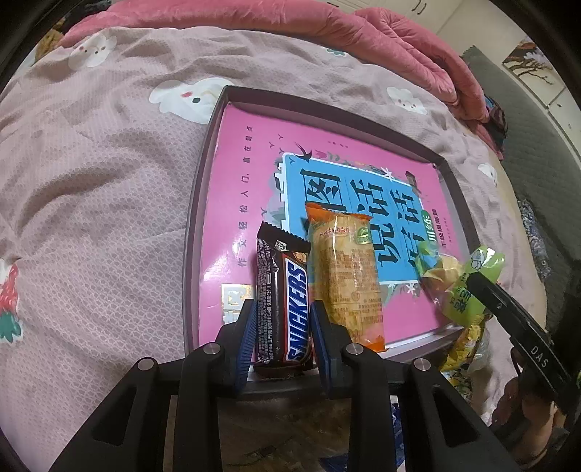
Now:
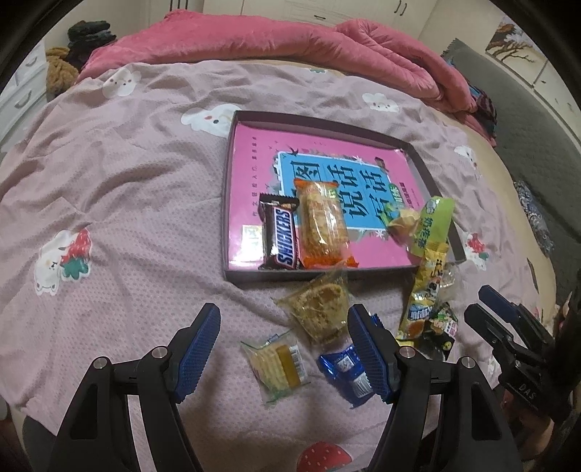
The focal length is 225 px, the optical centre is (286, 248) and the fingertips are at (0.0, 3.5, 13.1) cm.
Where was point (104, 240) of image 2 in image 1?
[30, 295]
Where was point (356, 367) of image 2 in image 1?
out of view
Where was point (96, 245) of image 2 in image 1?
[23, 301]
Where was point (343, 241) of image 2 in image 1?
[375, 321]
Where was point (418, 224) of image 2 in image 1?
[459, 279]
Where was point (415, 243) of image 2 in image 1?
[451, 303]
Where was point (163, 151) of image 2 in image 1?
[110, 145]
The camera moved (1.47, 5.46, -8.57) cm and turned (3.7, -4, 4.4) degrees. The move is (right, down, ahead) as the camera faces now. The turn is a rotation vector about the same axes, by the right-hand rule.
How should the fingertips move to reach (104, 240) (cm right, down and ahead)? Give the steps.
Match in image 1: (30, 295)
Lens distortion: too large to triangulate
Estimated depth ≈ 16.1 cm
Right of the camera ≈ -17.2 cm
Down from the camera ≈ -0.8 cm
From the fingertips = (right, down, depth) - fingertips = (-17.2, -0.8, 16.1) - (0.0, 3.5, 13.1) = (-17.2, -4.3, 3.0) cm
Would the fingertips close on that exact spot? no
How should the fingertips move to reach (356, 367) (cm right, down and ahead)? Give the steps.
Match in image 1: out of view, so can't triangulate
Estimated depth ≈ 16.2 cm
Right of the camera ≈ 5.8 cm
Down from the camera ≈ 9.9 cm
From the fingertips = (right, down, depth) - fingertips = (5.8, 9.9, 16.2) - (0.0, 3.5, 13.1) = (5.8, 6.4, 3.1) cm
Would the fingertips close on that exact spot? no
